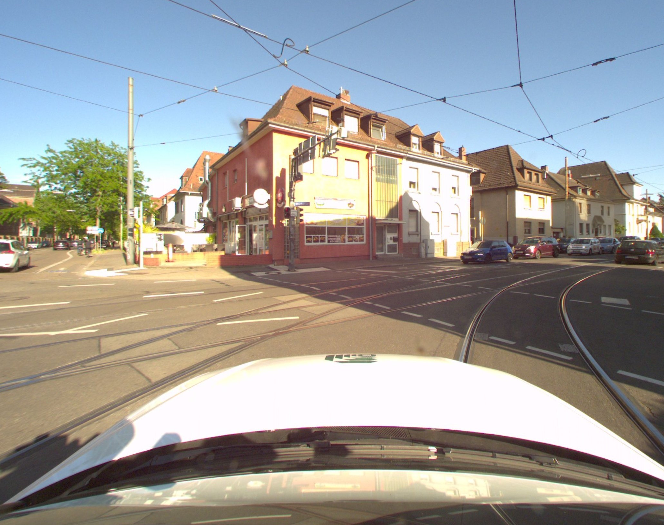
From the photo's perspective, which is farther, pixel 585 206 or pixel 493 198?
pixel 585 206

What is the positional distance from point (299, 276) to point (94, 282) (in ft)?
27.0

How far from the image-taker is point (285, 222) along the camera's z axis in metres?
17.5

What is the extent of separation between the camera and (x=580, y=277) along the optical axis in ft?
37.3

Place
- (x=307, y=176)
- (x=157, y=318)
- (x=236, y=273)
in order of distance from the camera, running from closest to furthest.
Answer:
(x=157, y=318)
(x=236, y=273)
(x=307, y=176)

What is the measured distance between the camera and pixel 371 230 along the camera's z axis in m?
20.5

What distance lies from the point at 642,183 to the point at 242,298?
81926 millimetres

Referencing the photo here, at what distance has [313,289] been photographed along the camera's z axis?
9394 mm

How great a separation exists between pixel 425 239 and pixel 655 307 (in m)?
17.3

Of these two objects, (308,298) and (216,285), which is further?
(216,285)

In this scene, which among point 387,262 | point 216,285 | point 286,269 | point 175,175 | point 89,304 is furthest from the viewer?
point 175,175

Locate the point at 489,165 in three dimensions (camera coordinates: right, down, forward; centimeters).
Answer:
(1904, -1157, 3604)

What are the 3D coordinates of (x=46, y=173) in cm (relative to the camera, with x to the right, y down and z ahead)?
(-3711, -1154, 4186)

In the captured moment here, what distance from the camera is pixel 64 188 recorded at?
4406cm

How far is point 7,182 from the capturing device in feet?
137

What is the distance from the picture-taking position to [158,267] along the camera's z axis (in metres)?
16.7

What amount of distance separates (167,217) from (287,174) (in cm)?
4335

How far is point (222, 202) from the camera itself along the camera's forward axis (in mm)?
25454

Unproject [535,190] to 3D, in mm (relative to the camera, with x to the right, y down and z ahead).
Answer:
(23086, -8068, 33818)

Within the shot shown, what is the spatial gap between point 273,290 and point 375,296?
3083 millimetres

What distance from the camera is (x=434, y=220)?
24875 millimetres

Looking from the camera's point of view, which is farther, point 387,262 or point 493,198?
point 493,198

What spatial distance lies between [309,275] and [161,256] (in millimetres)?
10758
